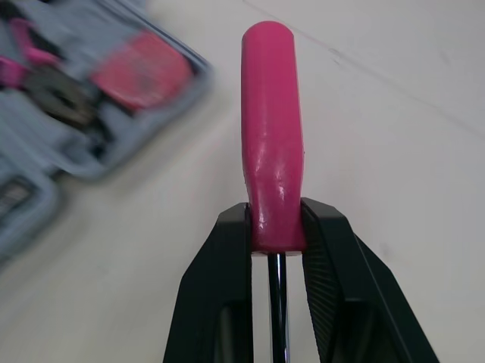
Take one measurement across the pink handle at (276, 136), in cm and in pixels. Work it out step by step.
Actual span ~ 2.0 cm
Edge pixels: (242, 138), (301, 136)
Apparent span = sqrt((301 - 242)**2 + (138 - 136)**2) = 59 px
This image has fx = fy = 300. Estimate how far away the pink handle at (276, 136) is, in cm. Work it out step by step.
Depth = focal length * actual span / apparent span = 300 * 2.0 / 59 = 10.2 cm
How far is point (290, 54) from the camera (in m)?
0.110
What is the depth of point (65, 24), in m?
0.227
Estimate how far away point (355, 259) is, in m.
0.065
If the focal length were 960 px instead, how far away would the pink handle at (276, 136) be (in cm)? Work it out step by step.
Depth = focal length * actual span / apparent span = 960 * 2.0 / 59 = 32.5 cm
